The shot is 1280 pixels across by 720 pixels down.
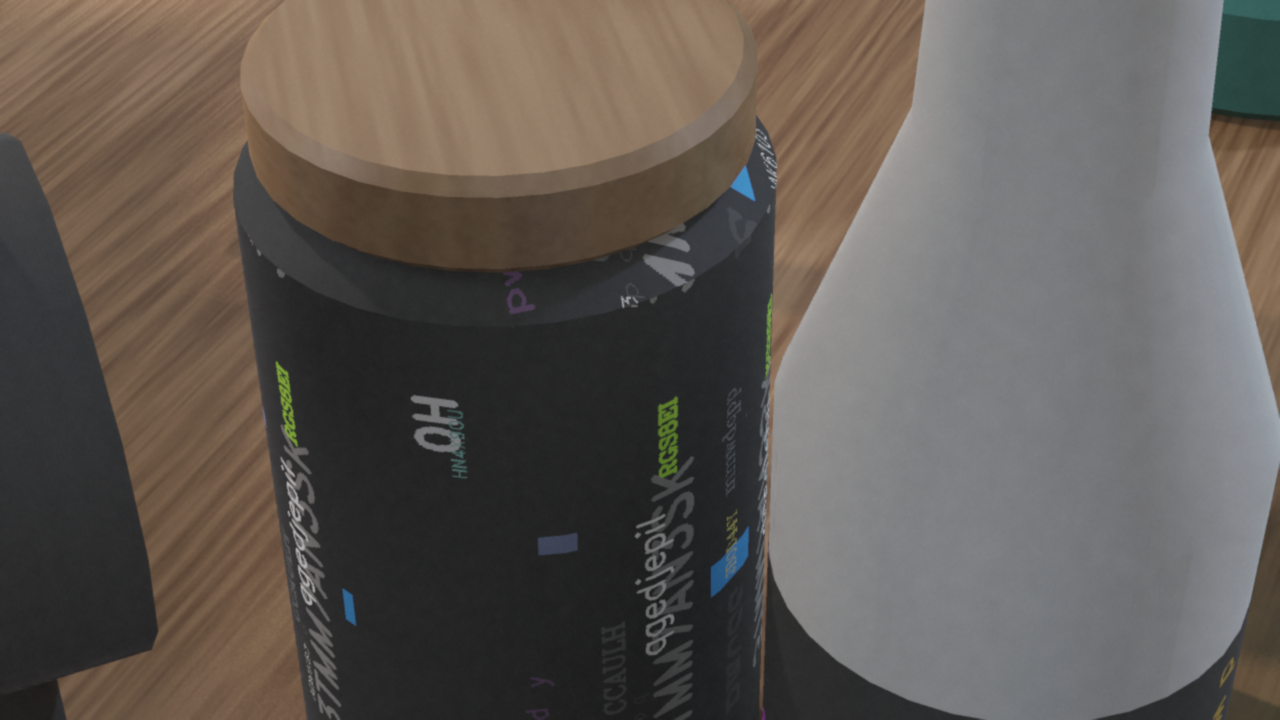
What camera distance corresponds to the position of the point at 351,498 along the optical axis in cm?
32.2

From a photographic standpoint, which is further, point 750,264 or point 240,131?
point 240,131

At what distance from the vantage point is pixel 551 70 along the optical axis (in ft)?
1.009

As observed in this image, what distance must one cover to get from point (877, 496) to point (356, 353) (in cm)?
8.4

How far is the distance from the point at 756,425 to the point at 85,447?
0.407 feet

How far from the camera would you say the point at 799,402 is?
26.3 centimetres

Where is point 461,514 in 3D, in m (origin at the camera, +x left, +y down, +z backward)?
(0.025, 0.022, -0.315)

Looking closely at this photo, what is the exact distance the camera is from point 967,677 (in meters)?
0.258

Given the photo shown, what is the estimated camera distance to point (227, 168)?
56.9 centimetres

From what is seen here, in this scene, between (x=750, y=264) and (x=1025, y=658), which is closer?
(x=1025, y=658)

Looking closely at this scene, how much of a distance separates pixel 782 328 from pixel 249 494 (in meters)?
0.126

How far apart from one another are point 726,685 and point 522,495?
0.065m

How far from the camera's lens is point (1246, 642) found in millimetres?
433

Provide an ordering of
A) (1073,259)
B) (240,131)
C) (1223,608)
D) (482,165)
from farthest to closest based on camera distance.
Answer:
(240,131), (482,165), (1223,608), (1073,259)

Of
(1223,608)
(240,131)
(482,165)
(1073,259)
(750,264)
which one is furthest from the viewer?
(240,131)

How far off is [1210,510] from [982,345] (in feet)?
0.110

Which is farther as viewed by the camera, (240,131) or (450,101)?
(240,131)

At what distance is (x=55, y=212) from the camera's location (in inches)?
21.81

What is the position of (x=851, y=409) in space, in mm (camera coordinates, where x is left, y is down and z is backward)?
(-24, 6, -253)

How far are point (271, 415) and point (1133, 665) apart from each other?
0.446 feet

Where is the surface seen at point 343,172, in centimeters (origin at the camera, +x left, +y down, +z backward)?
(3.8, -2.4, -29.1)

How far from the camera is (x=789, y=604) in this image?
0.904 ft

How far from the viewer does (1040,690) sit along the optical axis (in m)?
0.258
